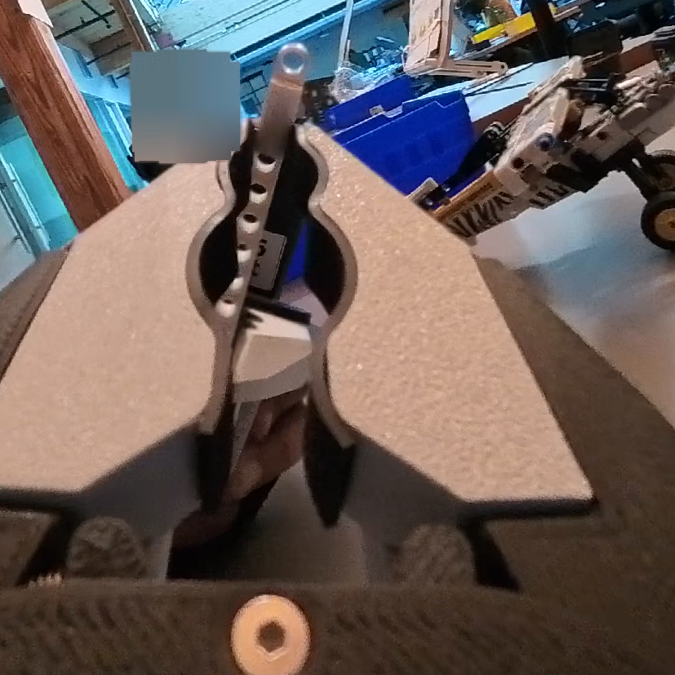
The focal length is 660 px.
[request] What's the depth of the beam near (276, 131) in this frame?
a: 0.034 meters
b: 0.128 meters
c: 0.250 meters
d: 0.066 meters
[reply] b: 0.128 meters
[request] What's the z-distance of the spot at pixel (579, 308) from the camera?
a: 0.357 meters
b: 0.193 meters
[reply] a: 0.357 meters
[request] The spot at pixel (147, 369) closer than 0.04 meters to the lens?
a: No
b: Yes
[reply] a: No
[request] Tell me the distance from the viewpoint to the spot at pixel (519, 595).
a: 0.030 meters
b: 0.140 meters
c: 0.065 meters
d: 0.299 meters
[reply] c: 0.065 meters
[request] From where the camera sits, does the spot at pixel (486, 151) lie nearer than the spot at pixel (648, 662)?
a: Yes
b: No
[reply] b: No
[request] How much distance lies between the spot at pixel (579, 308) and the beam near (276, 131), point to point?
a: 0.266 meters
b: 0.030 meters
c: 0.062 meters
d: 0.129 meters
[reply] a: 0.266 meters
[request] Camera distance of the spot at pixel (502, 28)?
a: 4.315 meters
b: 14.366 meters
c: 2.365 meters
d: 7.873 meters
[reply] a: 4.315 meters
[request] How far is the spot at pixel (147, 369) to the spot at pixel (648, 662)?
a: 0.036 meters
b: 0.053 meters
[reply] b: 0.053 meters
